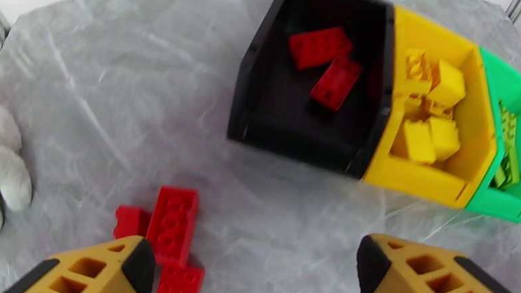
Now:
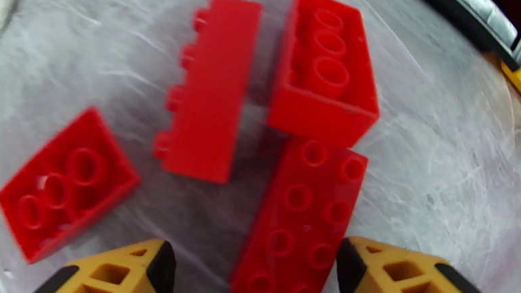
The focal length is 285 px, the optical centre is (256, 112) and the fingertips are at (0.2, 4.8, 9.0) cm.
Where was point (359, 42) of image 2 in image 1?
[186, 217]
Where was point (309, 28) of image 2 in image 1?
[163, 213]
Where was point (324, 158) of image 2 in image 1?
[175, 272]
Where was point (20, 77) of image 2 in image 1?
[50, 230]
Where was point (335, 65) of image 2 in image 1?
[169, 235]
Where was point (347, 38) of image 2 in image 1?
[184, 213]
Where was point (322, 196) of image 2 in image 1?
[176, 287]
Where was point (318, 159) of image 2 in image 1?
[173, 273]
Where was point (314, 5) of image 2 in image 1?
[168, 196]
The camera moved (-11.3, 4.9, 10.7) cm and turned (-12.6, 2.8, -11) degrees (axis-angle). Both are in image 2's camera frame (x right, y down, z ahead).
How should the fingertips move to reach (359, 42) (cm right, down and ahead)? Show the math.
Same point in image 1: (186, 217)
Lens distortion: too large to triangulate
Estimated depth ~ 10.2 cm
Right of the camera ~ 4.0 cm
Down from the camera ~ -2.7 cm
From the fingertips = (right, down, depth) - fingertips = (4.0, -2.7, 10.2) - (0.2, 4.8, 9.0) = (3.8, -7.5, 1.2) cm
Between the fingers? no
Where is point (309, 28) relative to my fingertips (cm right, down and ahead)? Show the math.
Same point in image 1: (163, 213)
Lens distortion: too large to triangulate
Estimated depth ~ 10.3 cm
Right of the camera ~ 2.0 cm
Down from the camera ~ -3.2 cm
From the fingertips = (right, down, depth) - fingertips = (2.0, -3.2, 10.3) - (0.2, 4.8, 9.0) = (1.8, -8.0, 1.3) cm
Between the fingers? no
